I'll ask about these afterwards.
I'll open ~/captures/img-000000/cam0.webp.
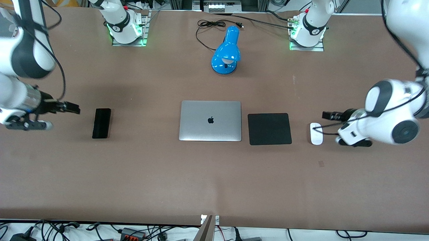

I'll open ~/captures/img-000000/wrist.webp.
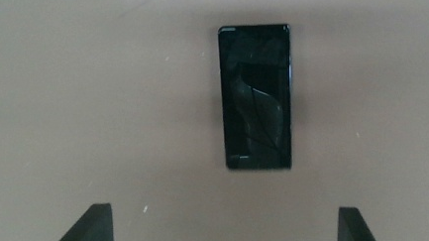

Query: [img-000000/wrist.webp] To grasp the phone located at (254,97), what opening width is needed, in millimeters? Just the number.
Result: 70
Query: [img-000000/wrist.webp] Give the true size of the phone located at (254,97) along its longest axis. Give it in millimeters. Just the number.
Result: 156
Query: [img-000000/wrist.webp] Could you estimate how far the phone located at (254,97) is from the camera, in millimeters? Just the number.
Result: 393
